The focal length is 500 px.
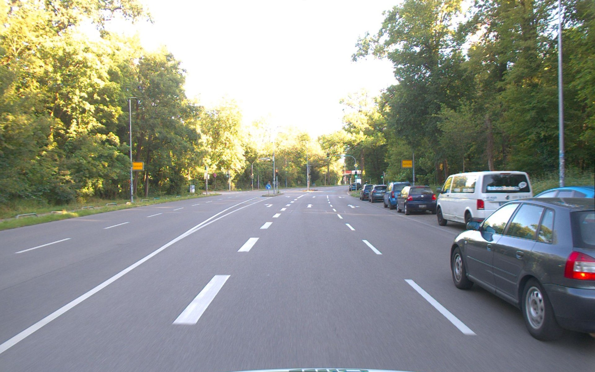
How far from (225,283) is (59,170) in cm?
2843

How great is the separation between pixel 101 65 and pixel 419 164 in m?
32.5

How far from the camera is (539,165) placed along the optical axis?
96.3 feet

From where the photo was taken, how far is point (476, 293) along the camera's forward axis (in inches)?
275

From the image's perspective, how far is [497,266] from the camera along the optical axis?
6.25 meters

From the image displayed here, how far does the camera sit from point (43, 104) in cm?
4008

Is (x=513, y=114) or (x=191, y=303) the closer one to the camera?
(x=191, y=303)

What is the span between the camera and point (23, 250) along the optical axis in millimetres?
11502

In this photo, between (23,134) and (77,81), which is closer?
(23,134)

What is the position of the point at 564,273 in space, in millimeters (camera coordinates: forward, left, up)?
(4726, -2477, -816)

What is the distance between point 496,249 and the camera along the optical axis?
633 cm

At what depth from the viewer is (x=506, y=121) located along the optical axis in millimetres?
28595

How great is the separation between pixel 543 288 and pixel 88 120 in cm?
3714

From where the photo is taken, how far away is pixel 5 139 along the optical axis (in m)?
22.2

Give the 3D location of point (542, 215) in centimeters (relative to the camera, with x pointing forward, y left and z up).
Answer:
(554, -266, -34)

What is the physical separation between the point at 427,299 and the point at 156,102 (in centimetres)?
4563

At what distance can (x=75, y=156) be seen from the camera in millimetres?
36281

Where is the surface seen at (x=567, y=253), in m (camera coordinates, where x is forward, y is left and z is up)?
(4.76, -2.53, -0.63)

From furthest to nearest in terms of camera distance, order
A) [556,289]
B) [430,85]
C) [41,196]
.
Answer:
1. [430,85]
2. [41,196]
3. [556,289]

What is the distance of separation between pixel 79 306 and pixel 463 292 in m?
5.22

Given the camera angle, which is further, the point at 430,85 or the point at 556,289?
the point at 430,85

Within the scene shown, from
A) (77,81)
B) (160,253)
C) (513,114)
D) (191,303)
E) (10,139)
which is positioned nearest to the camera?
(191,303)

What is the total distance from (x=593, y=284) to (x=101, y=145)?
42129 mm
